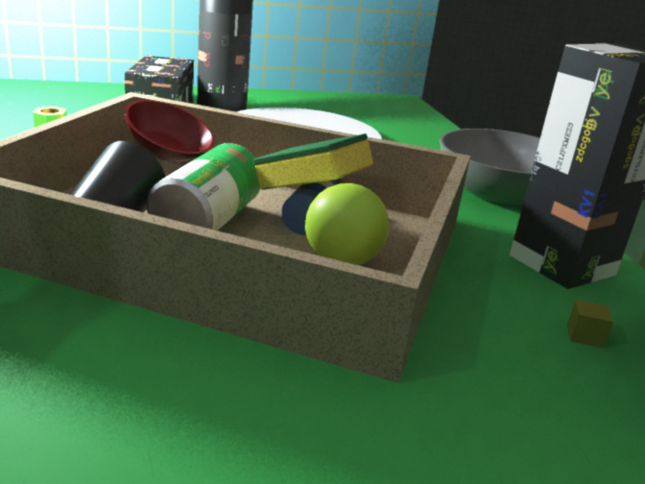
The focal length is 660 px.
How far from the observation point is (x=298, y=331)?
466mm

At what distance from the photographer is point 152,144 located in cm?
61.3

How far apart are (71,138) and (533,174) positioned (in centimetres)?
45.6

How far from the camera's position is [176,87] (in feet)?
2.933

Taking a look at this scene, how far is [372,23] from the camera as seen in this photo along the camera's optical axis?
45.38 inches

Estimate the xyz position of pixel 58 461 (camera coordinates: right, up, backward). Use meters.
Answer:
(-0.146, -0.122, -0.358)

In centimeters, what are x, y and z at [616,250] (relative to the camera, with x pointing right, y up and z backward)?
(26.8, -0.7, -62.3)

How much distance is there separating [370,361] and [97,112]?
1.410 ft

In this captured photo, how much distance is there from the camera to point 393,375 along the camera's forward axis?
455 mm

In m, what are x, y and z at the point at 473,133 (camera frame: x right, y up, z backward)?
(0.191, 0.138, -0.852)

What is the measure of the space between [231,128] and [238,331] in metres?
0.325

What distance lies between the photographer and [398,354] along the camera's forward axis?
17.61 inches

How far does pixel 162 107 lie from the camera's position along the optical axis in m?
0.680

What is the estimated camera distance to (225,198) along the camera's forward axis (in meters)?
0.590

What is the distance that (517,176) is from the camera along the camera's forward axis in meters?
0.718

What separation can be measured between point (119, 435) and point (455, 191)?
35.0cm

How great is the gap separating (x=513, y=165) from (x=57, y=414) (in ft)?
2.113
